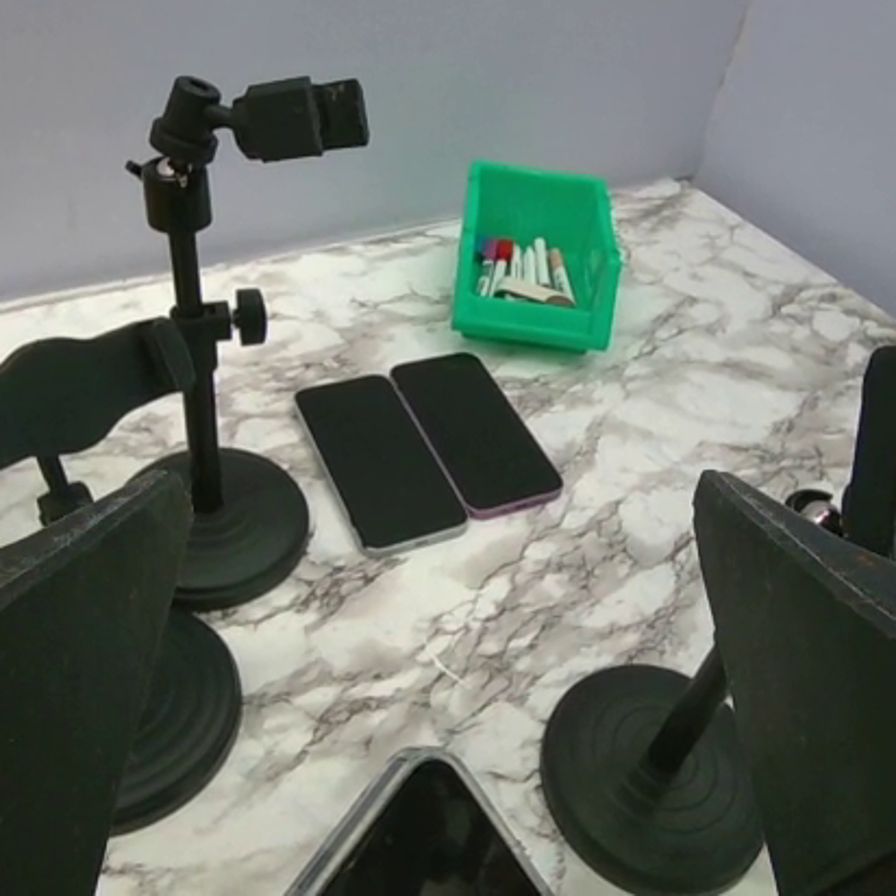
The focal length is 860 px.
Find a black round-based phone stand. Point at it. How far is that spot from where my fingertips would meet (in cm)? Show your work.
Where the fingertips would meet: pixel (440, 493), depth ≈ 14.9 cm
Black round-based phone stand: pixel (190, 723), depth ≈ 38.5 cm
Forward = object depth - fingertip depth = 38.5 - 14.9 = 23.6 cm
Right of the fingertips ≈ -12.5 cm
Down from the fingertips ≈ 13.5 cm
Distance = √(forward² + right² + down²) = √(23.6² + (-12.5)² + 13.5²) = 29.9 cm
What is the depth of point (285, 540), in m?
0.476
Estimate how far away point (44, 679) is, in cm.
10.0
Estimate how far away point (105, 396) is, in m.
0.272
